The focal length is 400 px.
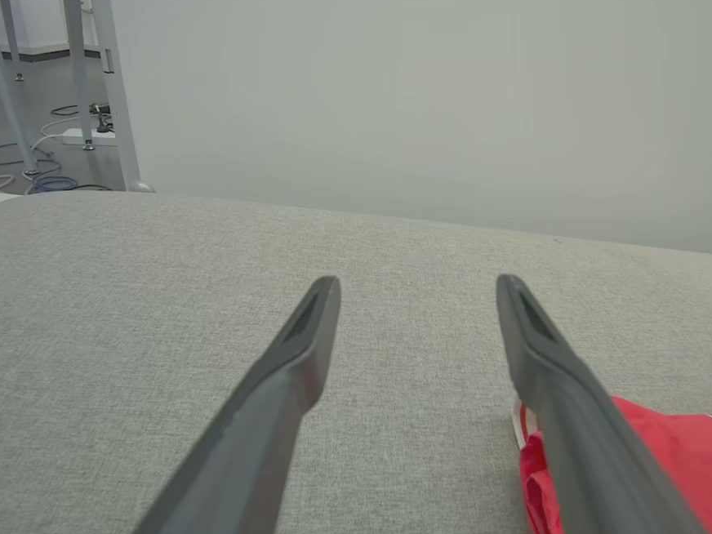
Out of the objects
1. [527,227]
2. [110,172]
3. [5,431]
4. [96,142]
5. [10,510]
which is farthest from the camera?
[96,142]

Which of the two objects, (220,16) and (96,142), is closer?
(220,16)

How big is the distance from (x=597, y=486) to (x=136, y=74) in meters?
0.760

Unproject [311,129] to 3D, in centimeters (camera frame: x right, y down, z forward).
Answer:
(-6.9, -22.1, 64.5)

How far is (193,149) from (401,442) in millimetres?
629

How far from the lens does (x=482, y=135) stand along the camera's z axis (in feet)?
2.023

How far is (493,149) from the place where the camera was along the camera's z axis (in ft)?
2.055

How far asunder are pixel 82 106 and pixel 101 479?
1.576 metres

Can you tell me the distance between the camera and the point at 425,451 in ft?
0.703

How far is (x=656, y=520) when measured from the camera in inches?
1.87

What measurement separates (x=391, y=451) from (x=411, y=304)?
0.124 metres

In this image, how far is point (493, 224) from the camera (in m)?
0.701

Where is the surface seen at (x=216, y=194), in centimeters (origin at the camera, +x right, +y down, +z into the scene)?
(-24.3, -12.9, 73.3)

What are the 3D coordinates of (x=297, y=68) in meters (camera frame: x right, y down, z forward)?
(-0.085, -0.295, 0.597)

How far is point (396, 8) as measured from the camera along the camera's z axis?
536 millimetres

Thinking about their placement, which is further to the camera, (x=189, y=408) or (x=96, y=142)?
(x=96, y=142)

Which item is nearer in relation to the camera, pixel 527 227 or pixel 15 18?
pixel 527 227

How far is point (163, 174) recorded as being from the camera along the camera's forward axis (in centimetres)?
72.4

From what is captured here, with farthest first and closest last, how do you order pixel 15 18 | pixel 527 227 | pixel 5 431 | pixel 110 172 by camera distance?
pixel 15 18 > pixel 110 172 > pixel 527 227 > pixel 5 431

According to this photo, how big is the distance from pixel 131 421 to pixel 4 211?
323 millimetres

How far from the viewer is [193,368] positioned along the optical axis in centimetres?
25.1

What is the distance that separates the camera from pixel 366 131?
63.7 cm

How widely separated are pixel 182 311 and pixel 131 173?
1.800ft
